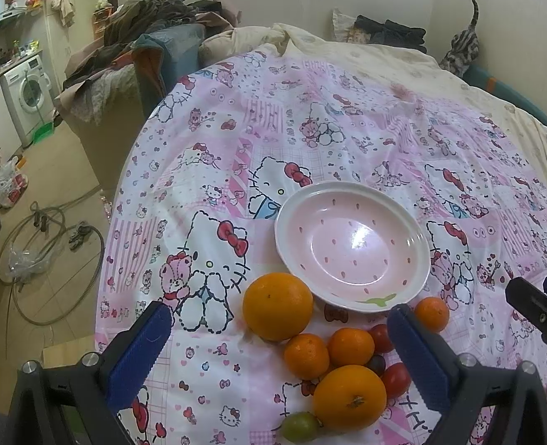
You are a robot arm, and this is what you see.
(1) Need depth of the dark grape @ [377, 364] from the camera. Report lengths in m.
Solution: about 0.201 m
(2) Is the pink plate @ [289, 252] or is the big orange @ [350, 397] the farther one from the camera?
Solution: the pink plate
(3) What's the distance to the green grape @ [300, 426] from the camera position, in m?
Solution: about 0.152 m
